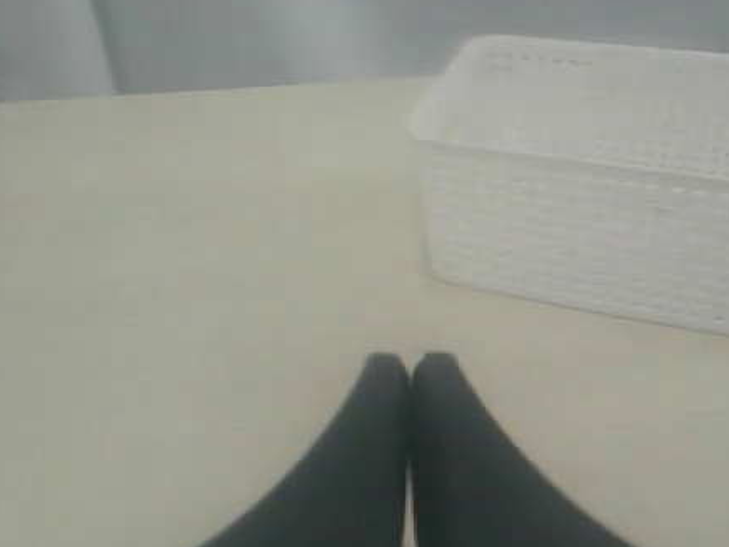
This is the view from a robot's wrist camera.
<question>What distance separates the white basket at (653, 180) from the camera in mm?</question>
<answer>344</answer>
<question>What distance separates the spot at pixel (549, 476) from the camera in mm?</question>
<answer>334</answer>
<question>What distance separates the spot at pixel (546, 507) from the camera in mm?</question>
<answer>77</answer>
